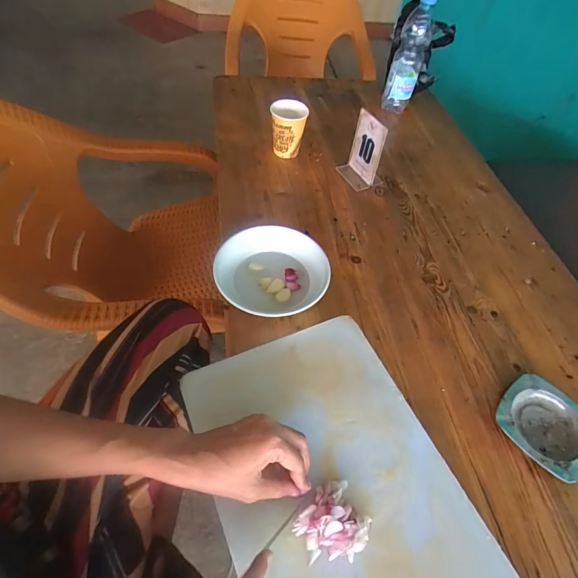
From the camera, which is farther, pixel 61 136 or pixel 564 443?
pixel 61 136

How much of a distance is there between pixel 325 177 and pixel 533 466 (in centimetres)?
57.1

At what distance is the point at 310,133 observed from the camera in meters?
0.792

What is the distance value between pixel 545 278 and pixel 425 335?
10.09 inches

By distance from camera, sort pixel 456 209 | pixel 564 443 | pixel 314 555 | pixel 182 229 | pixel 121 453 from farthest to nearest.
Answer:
pixel 182 229 → pixel 456 209 → pixel 564 443 → pixel 314 555 → pixel 121 453

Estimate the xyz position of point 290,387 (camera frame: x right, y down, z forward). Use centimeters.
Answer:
(0.2, 12.3, 45.6)

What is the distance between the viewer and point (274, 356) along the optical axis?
1.561ft

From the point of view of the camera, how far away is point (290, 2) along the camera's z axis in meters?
1.420

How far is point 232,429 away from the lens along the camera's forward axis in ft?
1.144

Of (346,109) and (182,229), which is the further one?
(182,229)

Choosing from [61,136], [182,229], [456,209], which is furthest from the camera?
[182,229]

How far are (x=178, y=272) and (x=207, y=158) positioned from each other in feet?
1.098

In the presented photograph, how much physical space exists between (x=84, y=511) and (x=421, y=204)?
697mm

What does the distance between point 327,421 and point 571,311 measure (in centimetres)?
43.4

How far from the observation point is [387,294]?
0.568 meters

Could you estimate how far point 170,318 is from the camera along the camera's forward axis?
504mm

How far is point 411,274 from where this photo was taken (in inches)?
23.38

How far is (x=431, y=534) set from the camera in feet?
1.212

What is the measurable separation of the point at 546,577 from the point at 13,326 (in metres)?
1.406

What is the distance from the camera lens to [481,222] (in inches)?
26.63

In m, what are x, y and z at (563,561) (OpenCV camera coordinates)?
(0.281, 0.279, 0.374)

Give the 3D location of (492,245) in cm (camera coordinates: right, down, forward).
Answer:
(35.9, -7.6, 64.5)

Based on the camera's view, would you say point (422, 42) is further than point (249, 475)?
Yes
